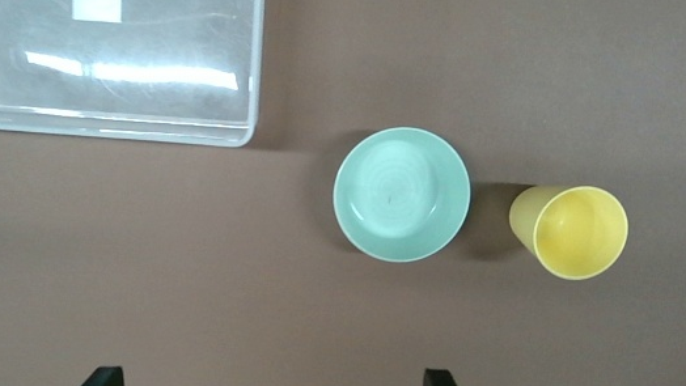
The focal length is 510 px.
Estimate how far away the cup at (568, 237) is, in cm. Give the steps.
Physical size ≈ 8.1 cm
Edge pixels: (568, 187), (568, 279)
Size in pixels = 279 − 187 = 92 px
Depth = focal length × physical size / size in pixels = 510 × 8.1 / 92 = 44.9 cm
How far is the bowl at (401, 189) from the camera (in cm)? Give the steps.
Physical size ≈ 12.1 cm
Edge pixels: (401, 127), (401, 262)
Size in pixels = 262 − 127 = 135 px
Depth = focal length × physical size / size in pixels = 510 × 12.1 / 135 = 45.7 cm
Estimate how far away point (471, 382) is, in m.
0.524
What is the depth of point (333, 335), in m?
0.518
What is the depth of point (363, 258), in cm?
50.3
